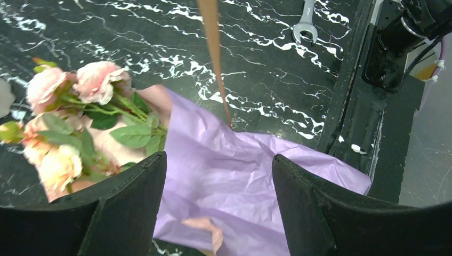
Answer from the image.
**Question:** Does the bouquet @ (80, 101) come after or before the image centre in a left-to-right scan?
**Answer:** Before.

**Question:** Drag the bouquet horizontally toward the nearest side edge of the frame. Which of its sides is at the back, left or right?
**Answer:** Right.

